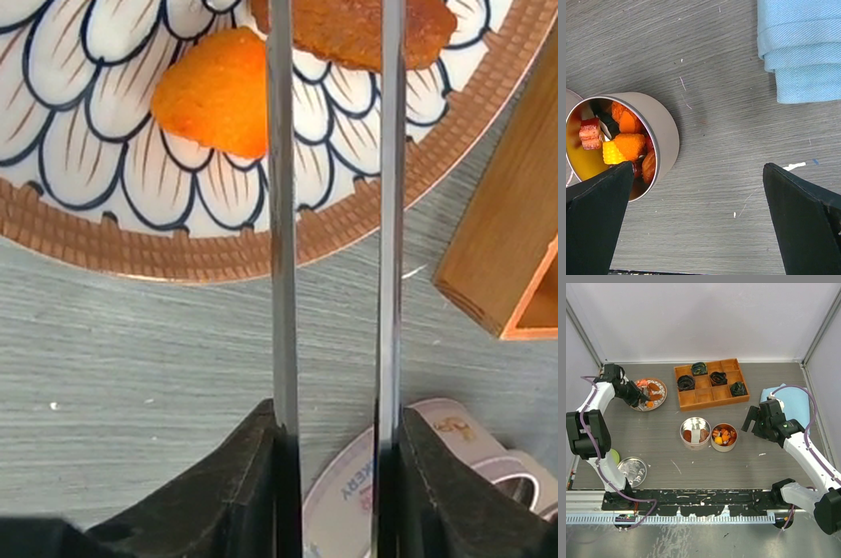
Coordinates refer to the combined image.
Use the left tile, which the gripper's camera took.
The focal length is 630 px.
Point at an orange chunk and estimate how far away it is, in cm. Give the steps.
Position in the image: (214, 101)
Edges: (201, 144), (245, 27)
Span in the image = sqrt((245 - 201)^2 + (144 - 27)^2) = 125 px
Physical span ≈ 3.3 cm
Distance from the camera = focal length * physical span / span in the image = 630 * 3.3 / 125 = 16.6 cm
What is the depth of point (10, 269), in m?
0.187
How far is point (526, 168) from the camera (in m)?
0.266
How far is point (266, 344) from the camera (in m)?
0.269
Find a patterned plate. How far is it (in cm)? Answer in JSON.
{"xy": [22, 229], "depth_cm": 14.5}
